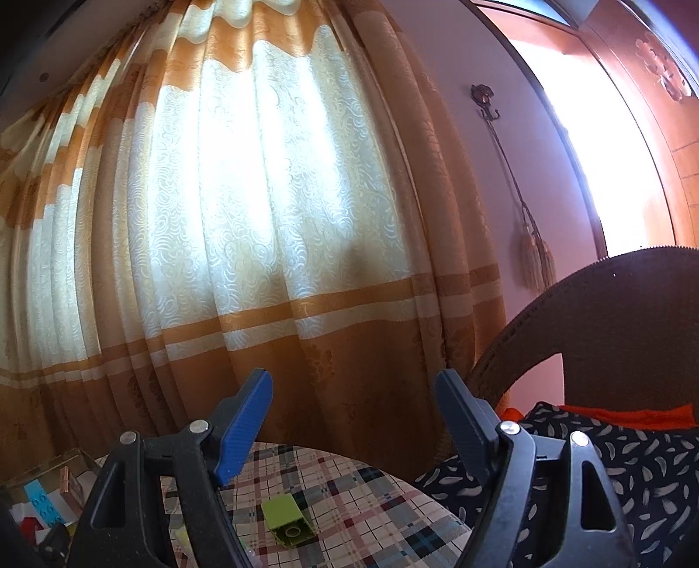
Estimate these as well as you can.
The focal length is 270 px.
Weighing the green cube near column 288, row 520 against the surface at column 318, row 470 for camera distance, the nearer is the green cube near column 288, row 520.
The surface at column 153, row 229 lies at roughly 46 cm from the camera.
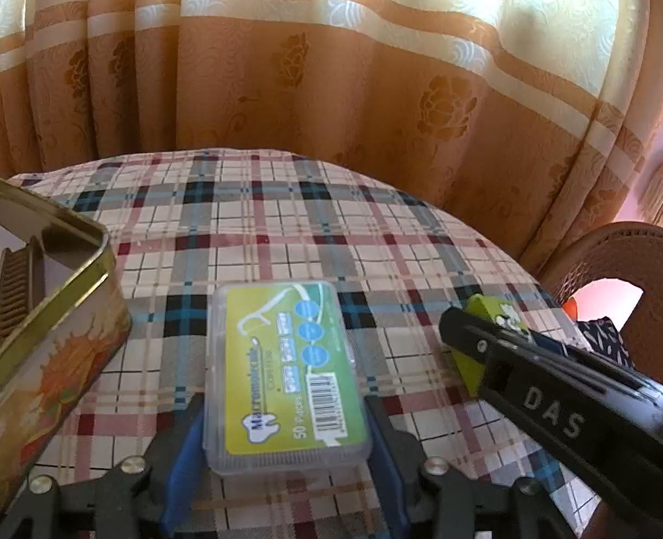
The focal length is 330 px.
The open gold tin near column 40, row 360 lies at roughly 7 cm from the camera.
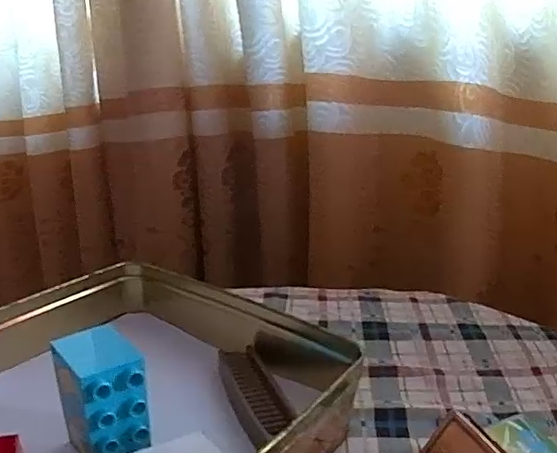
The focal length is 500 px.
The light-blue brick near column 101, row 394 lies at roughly 19 cm from the camera.
